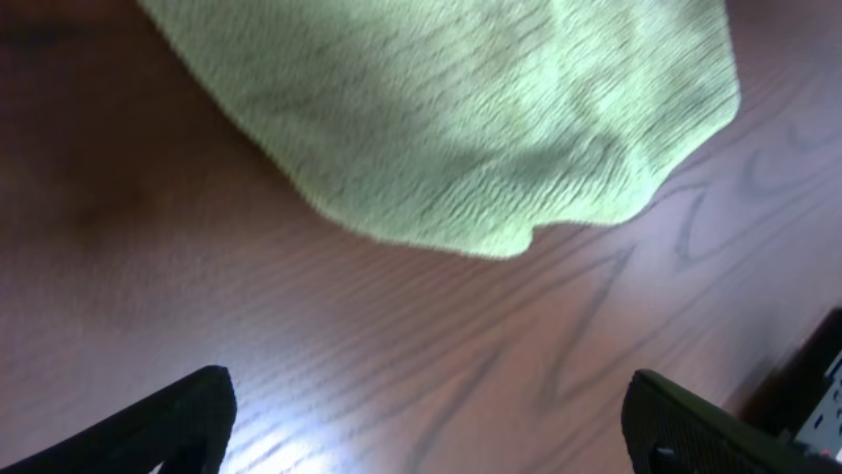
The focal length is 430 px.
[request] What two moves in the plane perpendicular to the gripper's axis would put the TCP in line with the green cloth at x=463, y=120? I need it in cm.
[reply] You'd move 1.8cm right and 3.6cm up.
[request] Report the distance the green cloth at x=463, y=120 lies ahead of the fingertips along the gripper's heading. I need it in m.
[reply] The green cloth at x=463, y=120 is 0.121m ahead.
